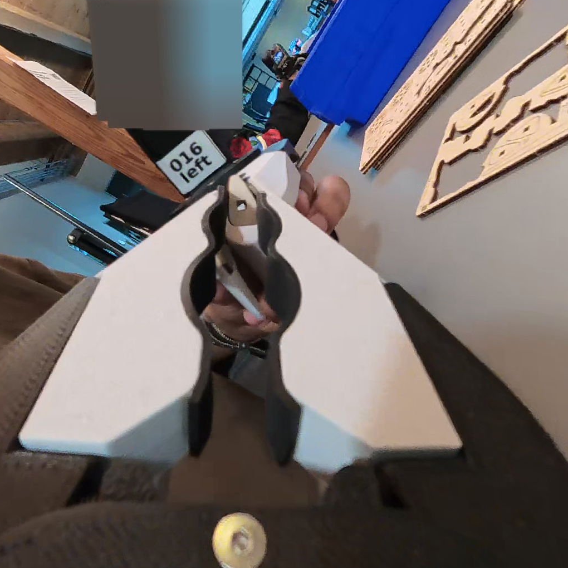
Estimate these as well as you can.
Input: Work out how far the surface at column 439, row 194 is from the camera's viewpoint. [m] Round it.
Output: 0.28 meters
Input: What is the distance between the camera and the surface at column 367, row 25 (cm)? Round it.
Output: 50 centimeters
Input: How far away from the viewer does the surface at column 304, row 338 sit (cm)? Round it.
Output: 8 centimeters
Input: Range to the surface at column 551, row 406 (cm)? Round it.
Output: 14 centimeters
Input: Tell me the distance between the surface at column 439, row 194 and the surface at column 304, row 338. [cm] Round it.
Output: 22 centimeters
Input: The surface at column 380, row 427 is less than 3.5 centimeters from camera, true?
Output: no
